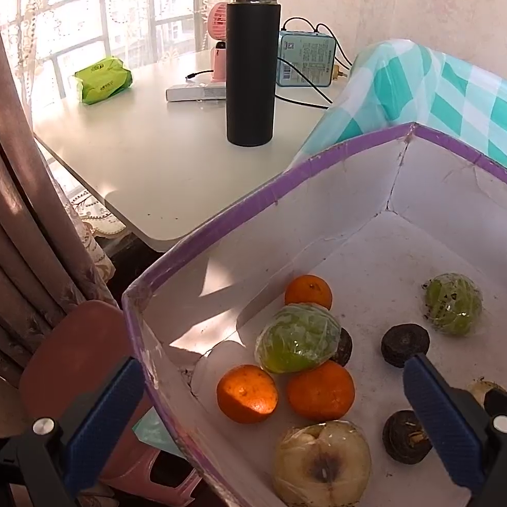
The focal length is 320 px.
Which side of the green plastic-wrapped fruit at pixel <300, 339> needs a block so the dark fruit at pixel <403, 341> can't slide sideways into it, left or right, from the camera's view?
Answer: right
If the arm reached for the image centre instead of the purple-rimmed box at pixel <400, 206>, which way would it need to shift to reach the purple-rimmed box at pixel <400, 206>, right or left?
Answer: right
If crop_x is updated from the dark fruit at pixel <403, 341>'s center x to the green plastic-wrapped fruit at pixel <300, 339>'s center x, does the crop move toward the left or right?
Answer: left
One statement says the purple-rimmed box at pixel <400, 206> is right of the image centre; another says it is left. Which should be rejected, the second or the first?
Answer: the second
